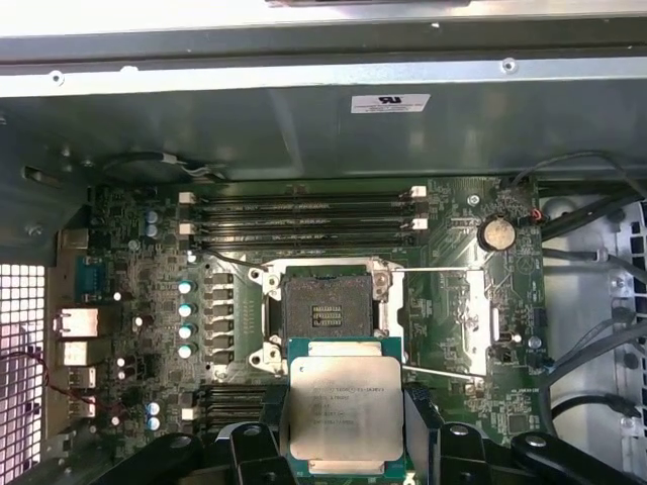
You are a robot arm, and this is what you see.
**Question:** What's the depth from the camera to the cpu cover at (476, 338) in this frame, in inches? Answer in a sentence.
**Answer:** The camera is separated from the cpu cover at (476, 338) by 8.6 inches.

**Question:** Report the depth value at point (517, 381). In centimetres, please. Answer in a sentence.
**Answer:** Measured from the camera, point (517, 381) is 25.8 centimetres away.

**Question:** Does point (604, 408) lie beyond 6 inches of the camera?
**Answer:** yes

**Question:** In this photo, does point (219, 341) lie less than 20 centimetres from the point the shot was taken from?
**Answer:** no

